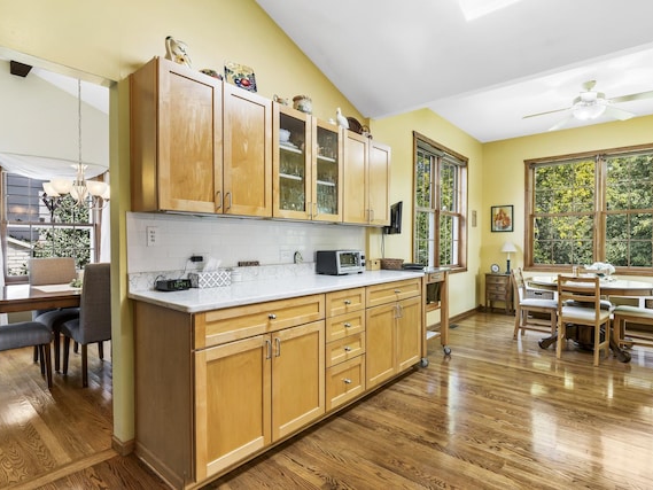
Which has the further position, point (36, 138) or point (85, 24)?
point (36, 138)

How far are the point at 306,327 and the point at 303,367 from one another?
0.79ft

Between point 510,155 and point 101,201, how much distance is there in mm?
6453

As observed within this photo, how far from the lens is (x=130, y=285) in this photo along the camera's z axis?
208 centimetres

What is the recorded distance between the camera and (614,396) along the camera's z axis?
290 cm

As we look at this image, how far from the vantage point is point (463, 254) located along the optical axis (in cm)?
594

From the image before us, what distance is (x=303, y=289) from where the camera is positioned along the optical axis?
7.25 feet

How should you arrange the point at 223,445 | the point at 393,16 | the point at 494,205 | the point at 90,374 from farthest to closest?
1. the point at 494,205
2. the point at 90,374
3. the point at 393,16
4. the point at 223,445

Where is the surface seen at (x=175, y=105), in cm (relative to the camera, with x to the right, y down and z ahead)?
(-80, -74, 194)

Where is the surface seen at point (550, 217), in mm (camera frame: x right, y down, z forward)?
(3565, -438, 5954)

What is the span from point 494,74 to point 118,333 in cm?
328

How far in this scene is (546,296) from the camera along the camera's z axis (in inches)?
228

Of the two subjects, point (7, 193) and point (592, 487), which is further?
point (7, 193)

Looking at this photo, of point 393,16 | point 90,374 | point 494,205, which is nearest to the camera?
point 393,16

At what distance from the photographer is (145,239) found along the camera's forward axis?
2178 mm

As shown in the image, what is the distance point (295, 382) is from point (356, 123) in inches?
89.7

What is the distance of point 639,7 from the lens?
2.37 metres

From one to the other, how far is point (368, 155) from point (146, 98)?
1.95 m

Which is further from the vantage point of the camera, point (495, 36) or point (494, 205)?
point (494, 205)

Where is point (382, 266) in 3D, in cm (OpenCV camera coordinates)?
(59, 23, 387)

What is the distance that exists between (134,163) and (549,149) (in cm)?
605

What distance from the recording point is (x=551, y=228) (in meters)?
5.94

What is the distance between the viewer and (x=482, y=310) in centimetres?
633
